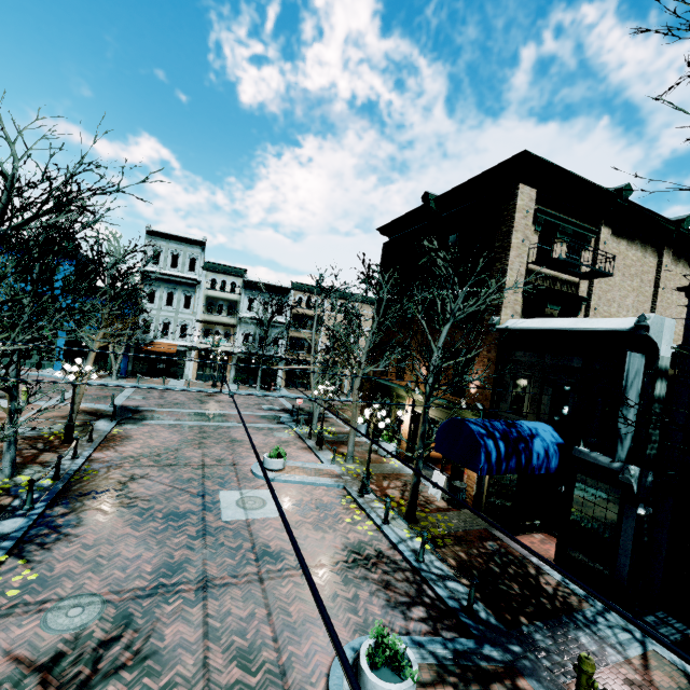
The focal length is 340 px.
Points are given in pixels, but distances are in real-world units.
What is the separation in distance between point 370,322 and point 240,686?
3800 cm

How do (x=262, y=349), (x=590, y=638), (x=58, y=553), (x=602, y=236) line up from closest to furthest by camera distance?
(x=590, y=638), (x=58, y=553), (x=602, y=236), (x=262, y=349)

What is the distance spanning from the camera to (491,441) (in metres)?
9.42

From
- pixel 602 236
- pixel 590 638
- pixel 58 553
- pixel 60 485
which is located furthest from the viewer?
pixel 602 236

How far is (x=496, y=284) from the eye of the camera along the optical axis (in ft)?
45.4

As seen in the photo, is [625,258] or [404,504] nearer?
[404,504]

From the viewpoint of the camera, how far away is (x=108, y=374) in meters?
32.2

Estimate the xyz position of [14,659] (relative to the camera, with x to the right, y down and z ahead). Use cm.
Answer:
(-563, 535, 588)

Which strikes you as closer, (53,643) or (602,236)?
(53,643)

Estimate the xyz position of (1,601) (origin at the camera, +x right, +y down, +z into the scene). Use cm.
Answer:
(-693, 517, 696)

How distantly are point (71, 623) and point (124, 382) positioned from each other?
2693 centimetres

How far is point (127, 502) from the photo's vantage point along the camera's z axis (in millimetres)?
11180

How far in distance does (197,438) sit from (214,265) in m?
22.3

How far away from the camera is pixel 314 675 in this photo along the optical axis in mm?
6312

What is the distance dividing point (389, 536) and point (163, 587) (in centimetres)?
644

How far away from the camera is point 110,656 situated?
616 cm

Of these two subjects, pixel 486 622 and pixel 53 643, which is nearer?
pixel 53 643

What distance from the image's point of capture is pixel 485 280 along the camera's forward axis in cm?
1446

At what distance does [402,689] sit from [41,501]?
11.1 meters

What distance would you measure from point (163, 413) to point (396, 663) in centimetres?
2051

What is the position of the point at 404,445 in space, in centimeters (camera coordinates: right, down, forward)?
(320, 540, 1847)

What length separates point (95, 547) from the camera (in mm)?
8906

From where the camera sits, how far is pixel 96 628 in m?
6.66
